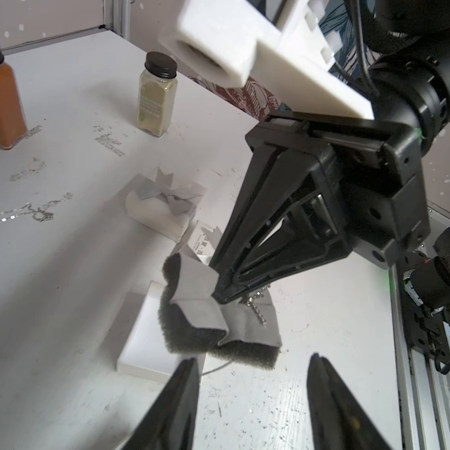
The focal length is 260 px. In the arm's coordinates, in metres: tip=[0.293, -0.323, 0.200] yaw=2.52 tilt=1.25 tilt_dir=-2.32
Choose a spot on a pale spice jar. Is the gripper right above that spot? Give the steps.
Pale spice jar: pixel (159, 81)
Going straight down, the gripper lands at: (174, 436)
Error right in the picture ≈ -0.109 m
Error up in the picture ≈ 0.358 m
Picture right, in the arm's axes = (cos(yaw), sin(yaw)) = (cos(2.52), sin(2.52)) = (-0.813, 0.582)
Picture up, in the arm's axes = (-sin(yaw), cos(yaw)) = (-0.582, -0.813)
Move = error right · picture right + error up · picture up = -0.109 · (-0.813, 0.582) + 0.358 · (-0.582, -0.813) = (-0.120, -0.354) m
Goal = tip + move = (0.293, -0.323) + (-0.120, -0.354) = (0.173, -0.677) m
Distance to move = √((-0.120)² + (-0.354)²) = 0.374 m
Lined up (within 0.02 m)? 0.374 ≥ 0.02, so no
